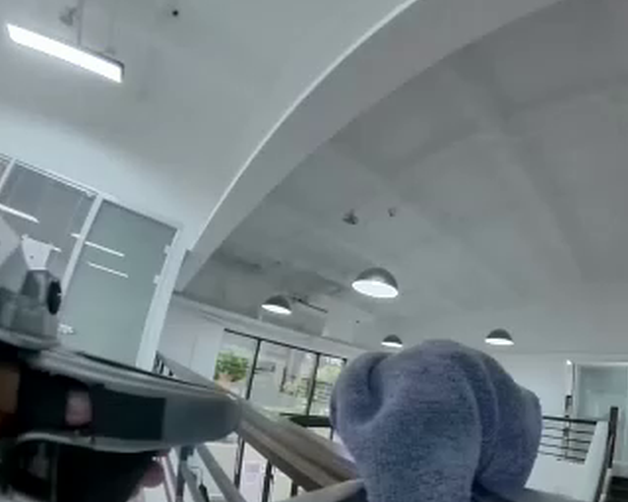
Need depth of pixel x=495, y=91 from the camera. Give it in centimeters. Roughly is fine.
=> Roughly 230 cm.
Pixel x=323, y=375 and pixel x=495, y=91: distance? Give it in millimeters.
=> About 7512 mm apart.
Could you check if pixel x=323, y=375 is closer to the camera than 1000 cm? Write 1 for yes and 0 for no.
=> 1
